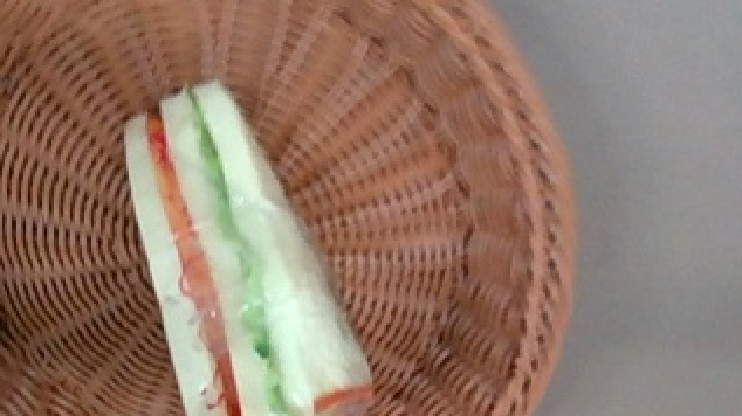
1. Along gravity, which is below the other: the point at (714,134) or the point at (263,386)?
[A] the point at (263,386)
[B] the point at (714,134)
B
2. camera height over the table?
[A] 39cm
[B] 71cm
A
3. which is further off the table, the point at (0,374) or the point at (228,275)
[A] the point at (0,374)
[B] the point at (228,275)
B
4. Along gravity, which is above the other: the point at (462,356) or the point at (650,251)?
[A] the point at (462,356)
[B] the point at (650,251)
A
